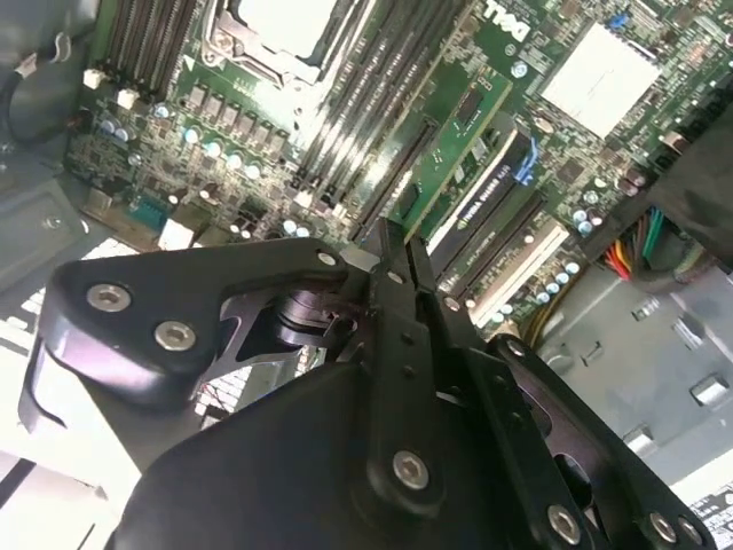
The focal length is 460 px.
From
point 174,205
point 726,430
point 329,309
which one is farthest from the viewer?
point 174,205

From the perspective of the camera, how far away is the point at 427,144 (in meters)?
0.263

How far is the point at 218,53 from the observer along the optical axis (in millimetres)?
250

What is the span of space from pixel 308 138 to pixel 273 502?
238 mm

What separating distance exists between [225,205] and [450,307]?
212 mm

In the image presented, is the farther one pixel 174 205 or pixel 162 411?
pixel 174 205

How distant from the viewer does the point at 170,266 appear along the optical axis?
3.44 inches

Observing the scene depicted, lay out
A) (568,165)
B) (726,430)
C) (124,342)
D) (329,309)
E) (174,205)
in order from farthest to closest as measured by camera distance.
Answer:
(174,205), (568,165), (726,430), (329,309), (124,342)

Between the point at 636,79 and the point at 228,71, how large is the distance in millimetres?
218

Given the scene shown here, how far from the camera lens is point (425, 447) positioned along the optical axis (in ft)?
0.232

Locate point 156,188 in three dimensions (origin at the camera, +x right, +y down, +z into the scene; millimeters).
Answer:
(-137, -55, 297)

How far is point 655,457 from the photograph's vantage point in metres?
0.196

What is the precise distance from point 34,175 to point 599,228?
322 mm

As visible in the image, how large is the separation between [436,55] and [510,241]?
0.389ft

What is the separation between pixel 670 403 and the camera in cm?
20.2

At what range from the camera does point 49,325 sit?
0.231 ft

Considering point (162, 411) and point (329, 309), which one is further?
point (329, 309)

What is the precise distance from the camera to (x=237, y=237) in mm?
309

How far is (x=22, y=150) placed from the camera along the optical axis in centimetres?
24.0

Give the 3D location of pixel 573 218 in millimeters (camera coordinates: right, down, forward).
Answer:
(127, -32, 274)

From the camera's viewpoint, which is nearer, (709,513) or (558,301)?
(709,513)

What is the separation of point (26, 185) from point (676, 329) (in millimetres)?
335

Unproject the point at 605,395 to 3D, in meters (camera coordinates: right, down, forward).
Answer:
(0.126, 0.065, 0.237)
